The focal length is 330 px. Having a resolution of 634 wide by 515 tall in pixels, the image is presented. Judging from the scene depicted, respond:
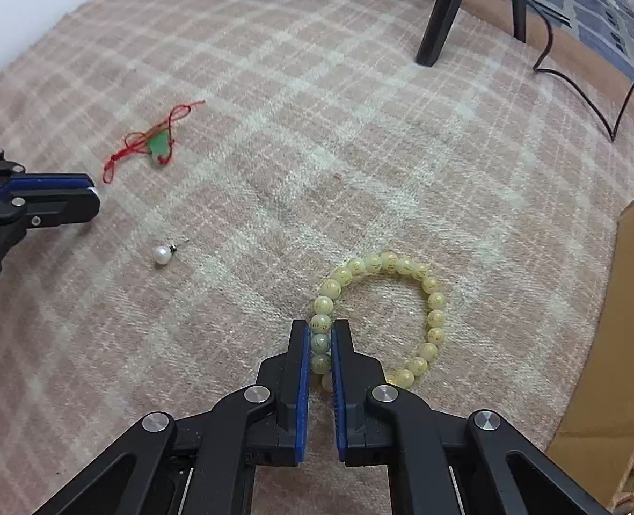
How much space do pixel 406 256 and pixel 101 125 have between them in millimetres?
214

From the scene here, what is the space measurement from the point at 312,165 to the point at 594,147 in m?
0.210

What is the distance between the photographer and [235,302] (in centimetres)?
13.8

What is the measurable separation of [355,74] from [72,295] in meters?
0.213

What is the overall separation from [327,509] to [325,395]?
5.1 cm

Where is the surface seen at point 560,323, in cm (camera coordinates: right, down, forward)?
(11.9, 3.3, 12.8)

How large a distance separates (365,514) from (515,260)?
0.134 metres

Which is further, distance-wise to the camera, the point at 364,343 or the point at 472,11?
the point at 472,11

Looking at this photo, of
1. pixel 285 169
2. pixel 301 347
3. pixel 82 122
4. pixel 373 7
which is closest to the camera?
pixel 301 347

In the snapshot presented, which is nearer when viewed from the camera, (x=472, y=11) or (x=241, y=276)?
(x=241, y=276)

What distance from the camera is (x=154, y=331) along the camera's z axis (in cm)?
13.3

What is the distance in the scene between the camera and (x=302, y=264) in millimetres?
143

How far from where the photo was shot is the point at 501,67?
0.643 ft

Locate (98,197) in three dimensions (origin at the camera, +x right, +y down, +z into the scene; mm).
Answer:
(-128, -34, 160)

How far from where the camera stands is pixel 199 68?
196 mm

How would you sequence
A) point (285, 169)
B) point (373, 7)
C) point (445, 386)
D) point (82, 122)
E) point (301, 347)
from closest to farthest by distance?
1. point (301, 347)
2. point (445, 386)
3. point (285, 169)
4. point (82, 122)
5. point (373, 7)

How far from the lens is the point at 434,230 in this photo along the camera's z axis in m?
0.148

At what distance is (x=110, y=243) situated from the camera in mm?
149

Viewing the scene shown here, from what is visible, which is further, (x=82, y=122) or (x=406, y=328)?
(x=82, y=122)

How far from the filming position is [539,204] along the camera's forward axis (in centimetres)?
15.2

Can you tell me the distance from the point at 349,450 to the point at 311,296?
78 millimetres

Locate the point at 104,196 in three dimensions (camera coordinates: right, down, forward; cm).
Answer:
(-12.3, -3.4, 16.0)

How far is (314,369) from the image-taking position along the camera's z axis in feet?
0.410
